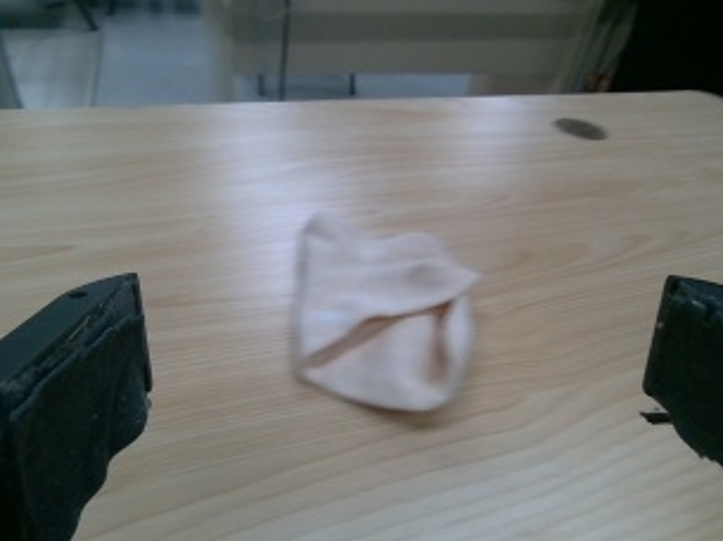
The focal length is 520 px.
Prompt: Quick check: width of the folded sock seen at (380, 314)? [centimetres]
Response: 8.3

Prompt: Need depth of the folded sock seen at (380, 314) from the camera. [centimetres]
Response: 22.9

